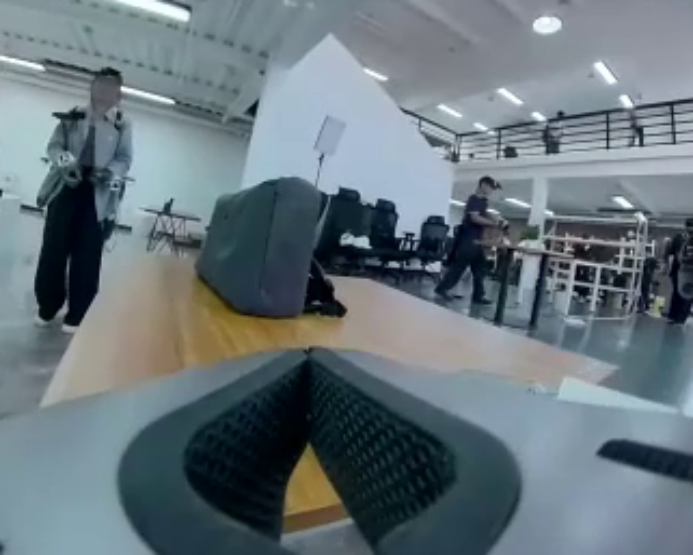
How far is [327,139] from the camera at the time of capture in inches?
128.69

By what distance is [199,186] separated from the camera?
4536 mm

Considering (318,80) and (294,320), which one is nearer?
(294,320)

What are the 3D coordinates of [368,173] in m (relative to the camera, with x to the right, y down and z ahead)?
(0.311, -1.383, 4.247)

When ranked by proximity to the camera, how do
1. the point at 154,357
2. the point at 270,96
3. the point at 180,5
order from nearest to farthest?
the point at 154,357, the point at 180,5, the point at 270,96

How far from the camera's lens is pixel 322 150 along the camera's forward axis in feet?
10.854

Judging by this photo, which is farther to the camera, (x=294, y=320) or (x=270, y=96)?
(x=270, y=96)

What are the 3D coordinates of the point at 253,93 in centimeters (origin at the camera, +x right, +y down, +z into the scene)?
(-129.9, -256.2, 396.6)

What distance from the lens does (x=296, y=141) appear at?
140.69 inches

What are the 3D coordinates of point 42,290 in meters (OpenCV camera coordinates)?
(-1.887, 0.200, 1.593)

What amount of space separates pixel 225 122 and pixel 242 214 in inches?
185.63

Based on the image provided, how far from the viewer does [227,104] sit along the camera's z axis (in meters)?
4.302

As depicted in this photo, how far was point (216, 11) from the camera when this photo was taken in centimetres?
247.3

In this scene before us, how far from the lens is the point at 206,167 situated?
14.799 ft

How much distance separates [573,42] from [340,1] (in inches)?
119.83

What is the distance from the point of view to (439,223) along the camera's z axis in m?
5.050

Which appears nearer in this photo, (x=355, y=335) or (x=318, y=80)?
(x=355, y=335)

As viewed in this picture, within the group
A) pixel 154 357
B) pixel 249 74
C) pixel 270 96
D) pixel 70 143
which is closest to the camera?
pixel 154 357

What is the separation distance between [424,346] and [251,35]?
385.4 cm

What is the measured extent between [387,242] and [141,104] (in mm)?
4245

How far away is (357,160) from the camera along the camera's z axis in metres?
4.098

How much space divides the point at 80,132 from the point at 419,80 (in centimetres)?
439.2

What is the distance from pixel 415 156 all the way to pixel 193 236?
3549 millimetres
